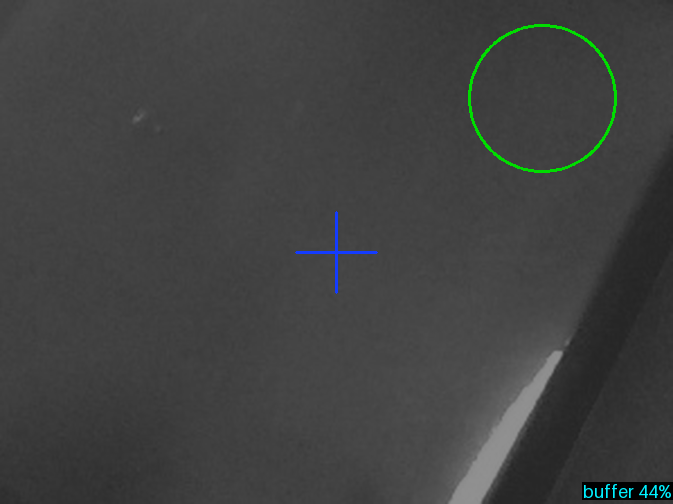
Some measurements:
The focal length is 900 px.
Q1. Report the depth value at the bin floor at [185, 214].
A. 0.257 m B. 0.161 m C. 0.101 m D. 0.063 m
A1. A.

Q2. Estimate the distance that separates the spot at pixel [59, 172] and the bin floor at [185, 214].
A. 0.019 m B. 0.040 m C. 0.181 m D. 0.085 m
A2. B.

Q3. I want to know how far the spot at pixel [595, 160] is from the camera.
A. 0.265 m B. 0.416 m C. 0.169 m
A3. A.

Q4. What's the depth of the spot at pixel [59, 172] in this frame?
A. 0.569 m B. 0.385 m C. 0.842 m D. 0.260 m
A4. D.

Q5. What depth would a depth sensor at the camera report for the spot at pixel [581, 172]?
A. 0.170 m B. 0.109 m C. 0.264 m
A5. C.

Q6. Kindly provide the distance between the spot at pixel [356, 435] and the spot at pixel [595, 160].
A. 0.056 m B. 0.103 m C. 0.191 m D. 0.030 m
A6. B.

